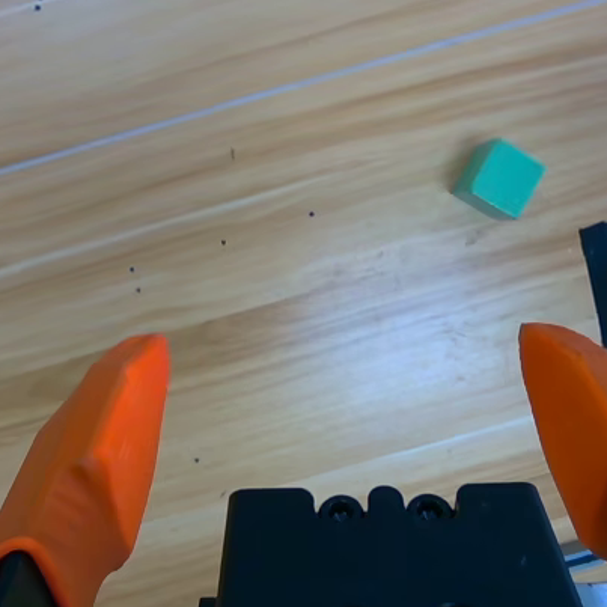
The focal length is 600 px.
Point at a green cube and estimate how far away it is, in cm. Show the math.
Position in the image: (502, 176)
Endpoints: (469, 163), (532, 194)
Apparent span = sqrt((532 - 469)**2 + (194 - 163)**2) = 70 px
Real span ~ 4.7 cm
Distance = focal length * real span / apparent span = 600 * 4.7 / 70 = 40.3 cm
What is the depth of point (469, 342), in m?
0.450
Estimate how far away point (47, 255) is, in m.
0.427
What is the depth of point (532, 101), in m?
0.424
